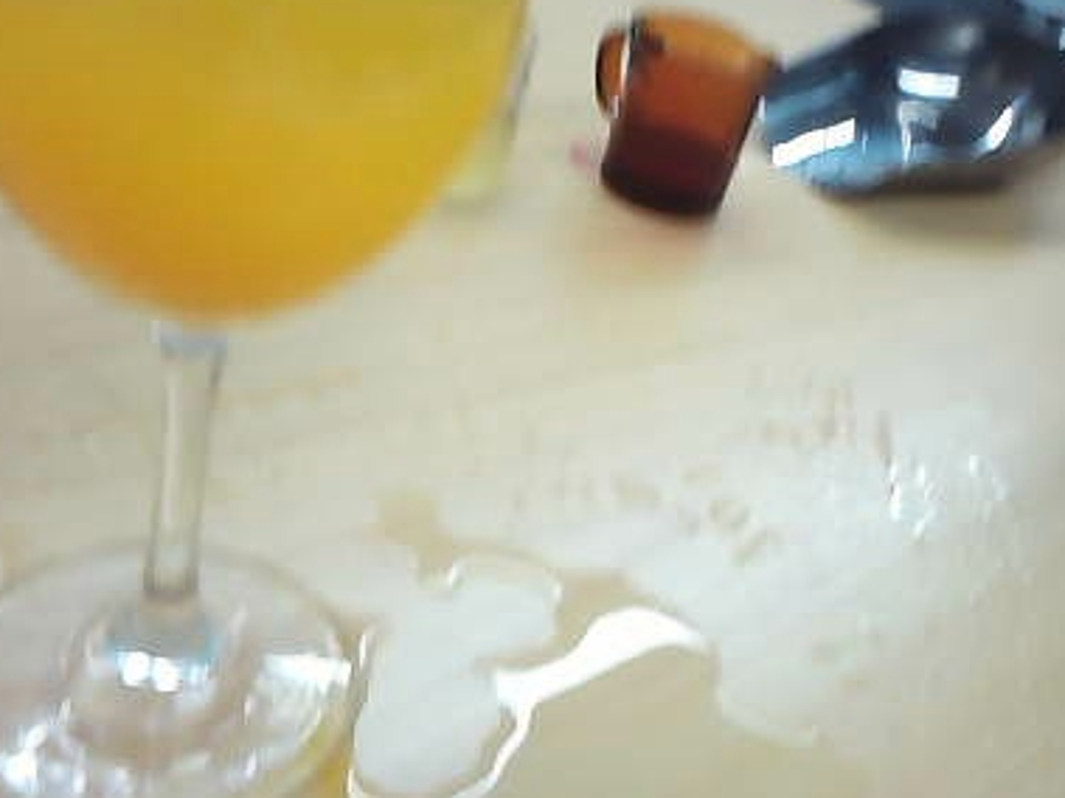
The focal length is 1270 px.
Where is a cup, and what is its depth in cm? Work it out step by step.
Position in the image: (678, 80)
Endpoints: (629, 197), (704, 18)
Apparent size = sqrt((704 - 629)**2 + (197 - 18)**2) = 194 px
Physical size ~ 7.6 cm
Depth = focal length * physical size / apparent size = 1270 * 7.6 / 194 = 49.8 cm
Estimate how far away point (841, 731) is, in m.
0.294
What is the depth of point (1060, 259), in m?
0.559
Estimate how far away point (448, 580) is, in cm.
29.7
